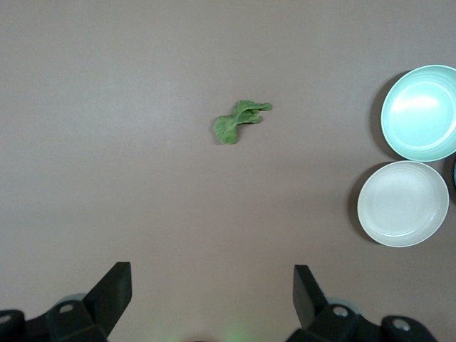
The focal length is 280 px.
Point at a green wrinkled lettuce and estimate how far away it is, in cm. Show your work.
Location: (246, 110)
Endpoints: (217, 137), (257, 103)
Apparent size = √((257 - 217)² + (137 - 103)²) = 52 px
Real size ≈ 11.2 cm
Distance = focal length · real size / apparent size = 280 · 11.2 / 52 = 60.3 cm
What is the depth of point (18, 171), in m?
0.643
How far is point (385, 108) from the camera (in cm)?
58.0
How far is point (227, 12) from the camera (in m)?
0.575
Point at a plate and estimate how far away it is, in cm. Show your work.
Location: (404, 199)
Endpoints: (403, 161), (403, 246)
Apparent size = 246 - 161 = 85 px
Real size ≈ 19.6 cm
Distance = focal length · real size / apparent size = 280 · 19.6 / 85 = 64.6 cm
